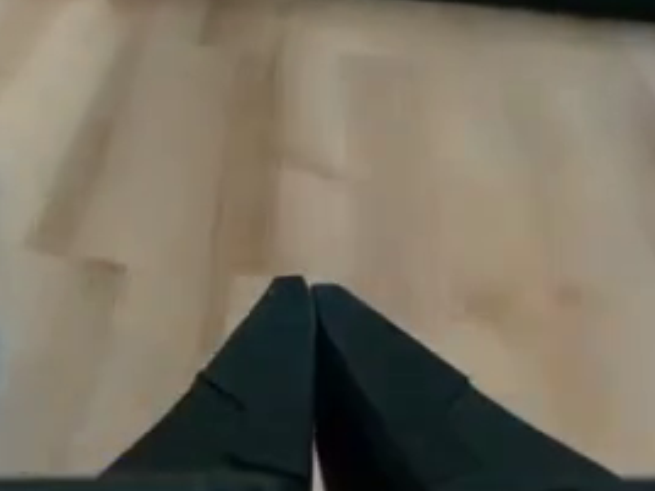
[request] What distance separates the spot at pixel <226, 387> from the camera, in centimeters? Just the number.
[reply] 7.4
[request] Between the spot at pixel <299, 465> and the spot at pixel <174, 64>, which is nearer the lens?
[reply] spot at pixel <299, 465>
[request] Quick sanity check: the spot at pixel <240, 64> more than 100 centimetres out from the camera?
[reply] No.
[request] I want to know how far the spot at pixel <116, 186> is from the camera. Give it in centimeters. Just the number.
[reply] 34.7
